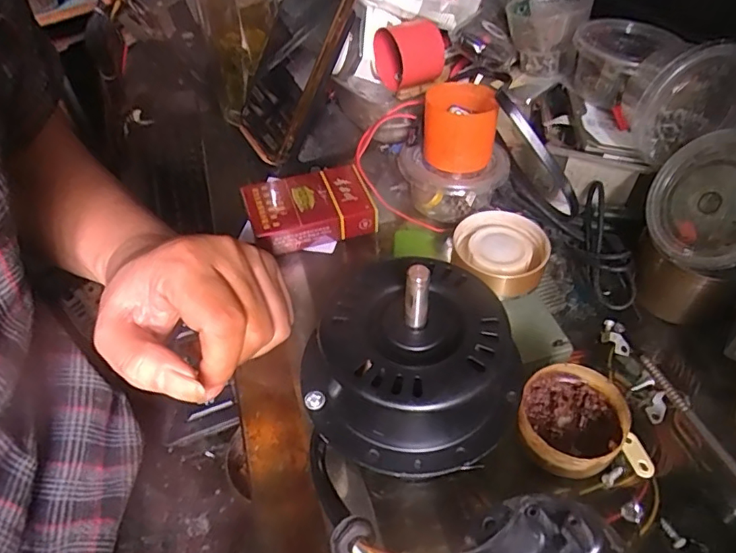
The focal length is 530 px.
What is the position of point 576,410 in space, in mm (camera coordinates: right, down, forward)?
(116, 74, 286)

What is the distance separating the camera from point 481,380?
8.64 inches

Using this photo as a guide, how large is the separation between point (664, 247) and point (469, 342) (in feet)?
0.52

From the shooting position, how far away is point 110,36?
2.100 feet

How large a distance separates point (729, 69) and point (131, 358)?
380 millimetres

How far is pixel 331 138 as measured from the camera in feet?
1.51

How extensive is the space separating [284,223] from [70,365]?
0.547ft

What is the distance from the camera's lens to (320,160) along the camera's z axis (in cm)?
43.6

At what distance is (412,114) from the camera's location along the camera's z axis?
0.40 m

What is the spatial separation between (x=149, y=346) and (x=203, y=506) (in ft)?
0.58

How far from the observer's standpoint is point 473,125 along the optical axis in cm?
34.7

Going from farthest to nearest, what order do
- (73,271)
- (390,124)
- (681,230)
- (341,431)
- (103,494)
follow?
(390,124) → (73,271) → (103,494) → (681,230) → (341,431)

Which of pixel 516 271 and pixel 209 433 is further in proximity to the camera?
pixel 209 433

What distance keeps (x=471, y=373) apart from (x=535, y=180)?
22.2 cm

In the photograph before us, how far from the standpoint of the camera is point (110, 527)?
12.92 inches

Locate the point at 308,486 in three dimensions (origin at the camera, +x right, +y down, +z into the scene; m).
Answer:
(-0.034, 0.122, 0.310)

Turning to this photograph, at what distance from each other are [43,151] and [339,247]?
21.9 centimetres

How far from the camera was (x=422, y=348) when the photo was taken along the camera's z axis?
0.761ft

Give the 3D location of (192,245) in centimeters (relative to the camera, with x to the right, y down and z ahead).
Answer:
(-9.0, -1.6, 27.7)

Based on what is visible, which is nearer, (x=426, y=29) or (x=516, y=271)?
(x=516, y=271)

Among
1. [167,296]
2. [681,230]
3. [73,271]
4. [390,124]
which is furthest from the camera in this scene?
[390,124]

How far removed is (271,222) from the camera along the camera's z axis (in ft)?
1.22

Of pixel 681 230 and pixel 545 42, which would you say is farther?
pixel 545 42
